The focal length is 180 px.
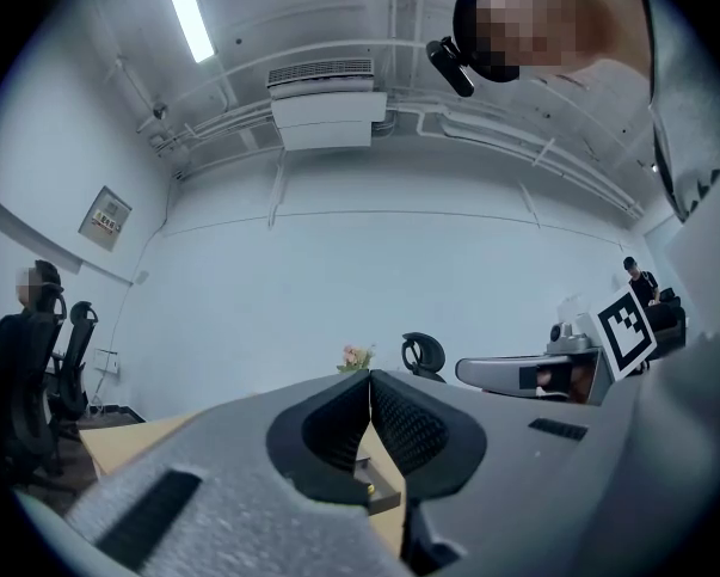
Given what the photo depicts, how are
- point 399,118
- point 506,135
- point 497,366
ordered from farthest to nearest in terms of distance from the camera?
1. point 399,118
2. point 506,135
3. point 497,366

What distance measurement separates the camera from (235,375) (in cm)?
107.9

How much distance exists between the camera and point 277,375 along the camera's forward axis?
108.0 cm

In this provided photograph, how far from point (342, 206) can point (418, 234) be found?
2.241 ft

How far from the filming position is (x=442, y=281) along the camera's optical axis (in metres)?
1.210

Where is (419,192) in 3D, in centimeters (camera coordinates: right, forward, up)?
(53.8, 146.4, 86.6)

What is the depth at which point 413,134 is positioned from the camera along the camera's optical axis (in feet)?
5.661

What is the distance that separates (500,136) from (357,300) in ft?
6.716

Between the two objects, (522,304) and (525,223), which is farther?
(525,223)

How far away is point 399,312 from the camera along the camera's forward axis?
116.5 cm

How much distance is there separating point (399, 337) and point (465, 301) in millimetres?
536

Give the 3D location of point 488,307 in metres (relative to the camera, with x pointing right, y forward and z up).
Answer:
(0.931, 1.135, -0.146)

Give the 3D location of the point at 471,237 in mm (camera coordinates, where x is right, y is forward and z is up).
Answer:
(914, 1307, 420)

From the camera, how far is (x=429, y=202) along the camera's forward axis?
4.680ft

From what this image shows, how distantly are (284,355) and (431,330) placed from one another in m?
0.978

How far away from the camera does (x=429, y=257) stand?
50.00 inches

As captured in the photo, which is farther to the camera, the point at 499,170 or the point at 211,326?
the point at 499,170

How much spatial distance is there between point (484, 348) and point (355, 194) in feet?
5.236

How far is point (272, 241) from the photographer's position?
1.374 meters

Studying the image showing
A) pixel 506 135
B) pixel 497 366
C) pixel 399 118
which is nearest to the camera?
pixel 497 366

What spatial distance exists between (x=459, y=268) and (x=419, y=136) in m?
1.793

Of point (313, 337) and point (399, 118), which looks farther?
point (399, 118)

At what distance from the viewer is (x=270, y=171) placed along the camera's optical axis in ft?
5.370
